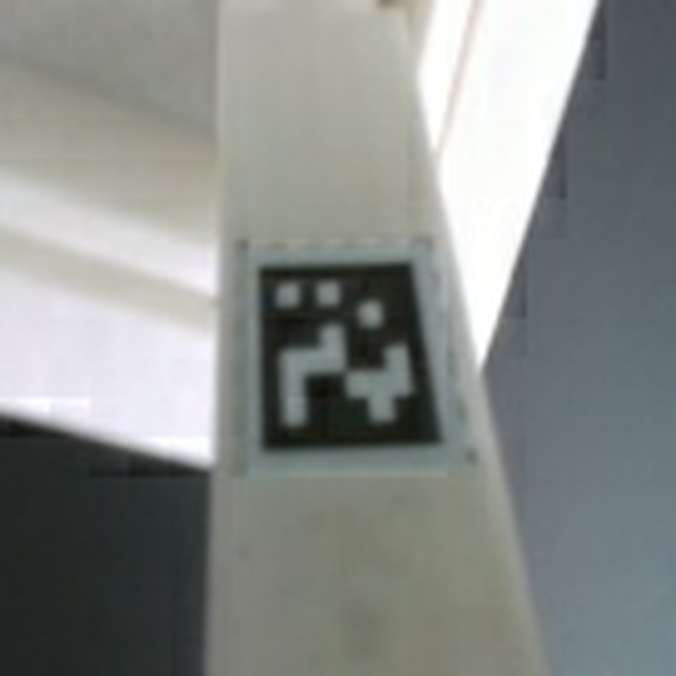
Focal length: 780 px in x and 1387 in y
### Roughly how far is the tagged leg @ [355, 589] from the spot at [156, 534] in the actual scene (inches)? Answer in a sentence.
A straight line from the tagged leg @ [355, 589] to the spot at [156, 534] would be 6.0 inches long.

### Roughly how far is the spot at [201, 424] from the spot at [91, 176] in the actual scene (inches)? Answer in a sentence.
A straight line from the spot at [201, 424] to the spot at [91, 176] would be 1.5 inches long.

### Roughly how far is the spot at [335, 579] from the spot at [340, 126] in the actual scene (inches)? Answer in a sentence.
A straight line from the spot at [335, 579] to the spot at [340, 126] would be 2.0 inches long.

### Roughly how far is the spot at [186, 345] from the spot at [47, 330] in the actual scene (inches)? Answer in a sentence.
A straight line from the spot at [186, 345] to the spot at [47, 330] would be 1.1 inches long.

